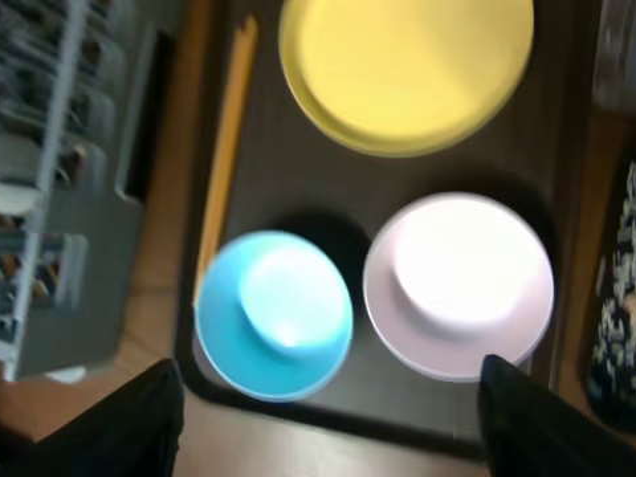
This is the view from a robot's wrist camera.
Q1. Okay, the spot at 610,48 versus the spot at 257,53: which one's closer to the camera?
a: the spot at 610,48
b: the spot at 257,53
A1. a: the spot at 610,48

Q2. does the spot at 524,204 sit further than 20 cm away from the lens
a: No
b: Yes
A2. b: Yes

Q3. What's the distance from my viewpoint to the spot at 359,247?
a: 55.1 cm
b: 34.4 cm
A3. b: 34.4 cm

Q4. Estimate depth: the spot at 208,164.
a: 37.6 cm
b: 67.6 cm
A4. a: 37.6 cm

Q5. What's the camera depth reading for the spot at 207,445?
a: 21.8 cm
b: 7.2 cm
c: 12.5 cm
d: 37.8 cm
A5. d: 37.8 cm

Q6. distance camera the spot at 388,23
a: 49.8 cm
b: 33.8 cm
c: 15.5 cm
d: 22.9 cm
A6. b: 33.8 cm

